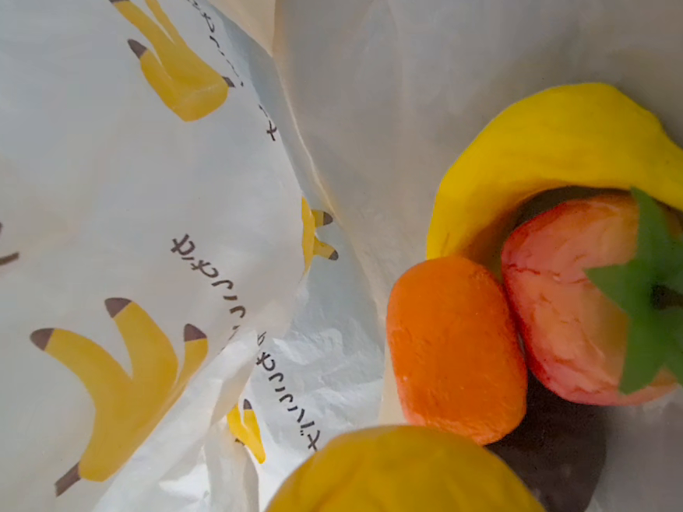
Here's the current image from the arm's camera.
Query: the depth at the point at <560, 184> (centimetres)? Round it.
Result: 14 cm
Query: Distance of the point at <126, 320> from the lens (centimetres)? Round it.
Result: 19 cm
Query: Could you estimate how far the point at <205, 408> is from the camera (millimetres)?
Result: 221 mm
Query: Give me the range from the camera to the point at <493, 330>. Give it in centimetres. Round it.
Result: 16 cm
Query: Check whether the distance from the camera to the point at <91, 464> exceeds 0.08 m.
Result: yes
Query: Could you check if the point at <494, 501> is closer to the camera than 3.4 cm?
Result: no
